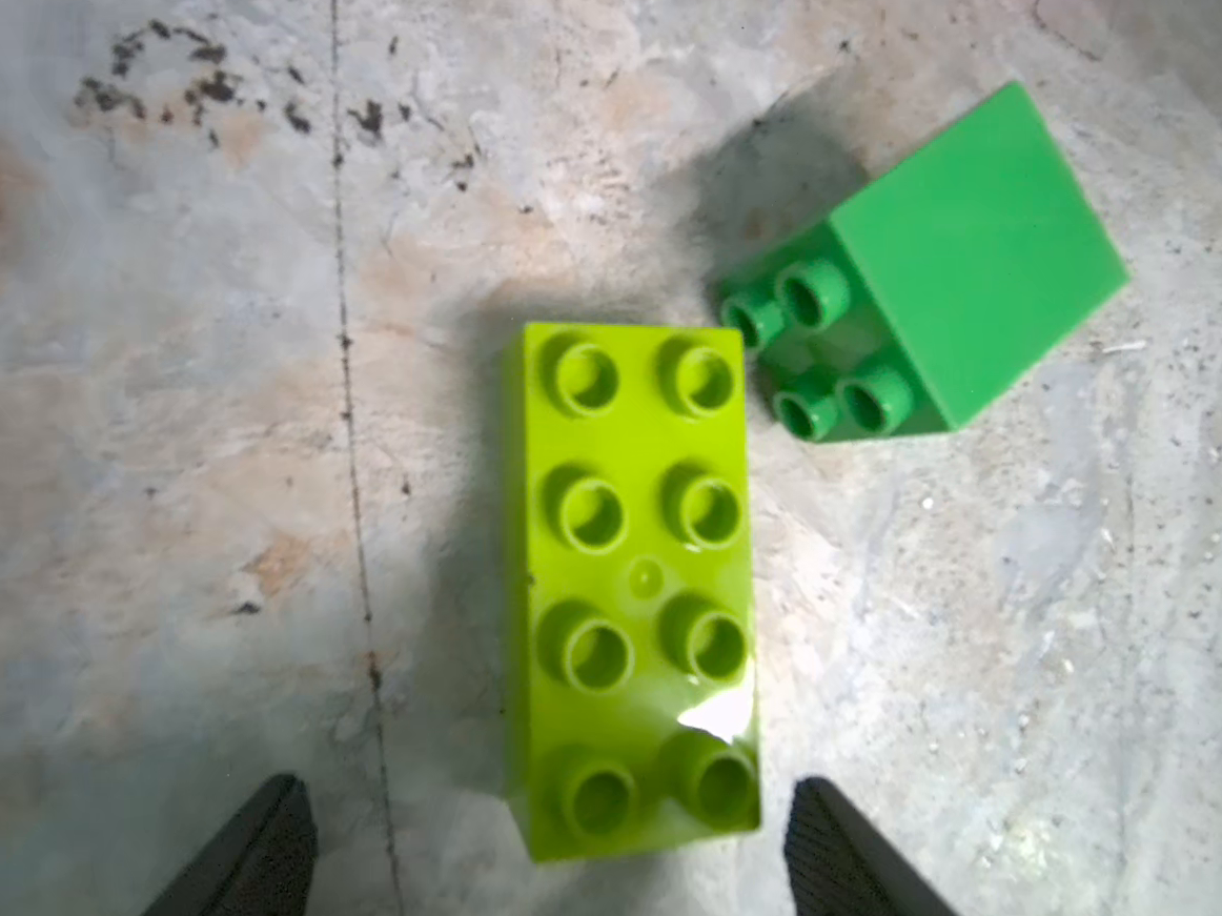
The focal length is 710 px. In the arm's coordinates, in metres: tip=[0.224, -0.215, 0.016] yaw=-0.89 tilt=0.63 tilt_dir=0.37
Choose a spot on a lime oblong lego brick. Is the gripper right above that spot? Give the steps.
Lime oblong lego brick: at (633, 590)
Spot straight below the gripper: (549, 797)
Gap right in the picture ≈ 0.009 m
Gap up in the picture ≈ 0.026 m
Picture right, in the arm's axes = (cos(yaw), sin(yaw)) = (cos(-0.89), sin(-0.89)) = (0.629, -0.777)
Picture up, in the arm's axes = (-sin(yaw), cos(yaw)) = (0.777, 0.629)
Move = gap right · picture right + gap up · picture up = 0.009 · (0.629, -0.777) + 0.026 · (0.777, 0.629) = (0.026, 0.009) m
Goal = tip + move = (0.224, -0.215) + (0.026, 0.009) = (0.250, -0.206) m
Distance to move = √(0.026² + 0.009²) = 0.028 m
Lined up (within 0.02 m)? 0.028 ≥ 0.02, so no
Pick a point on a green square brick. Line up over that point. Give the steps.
Green square brick: at (941, 277)
Spot straight below the gripper: (549, 797)
Gap right in the picture ≈ 0.050 m
Gap up in the picture ≈ 0.065 m
Picture right, in the arm's axes = (cos(yaw), sin(yaw)) = (cos(-0.89), sin(-0.89)) = (0.629, -0.777)
Picture up, in the arm's axes = (-sin(yaw), cos(yaw)) = (0.777, 0.629)
Move = gap right · picture right + gap up · picture up = 0.050 · (0.629, -0.777) + 0.065 · (0.777, 0.629) = (0.082, 0.002) m
Goal = tip + move = (0.224, -0.215) + (0.082, 0.002) = (0.306, -0.213) m
Distance to move = √(0.082² + 0.002²) = 0.082 m
Already lined up (within 0.02 m)? 0.082 ≥ 0.02, so no
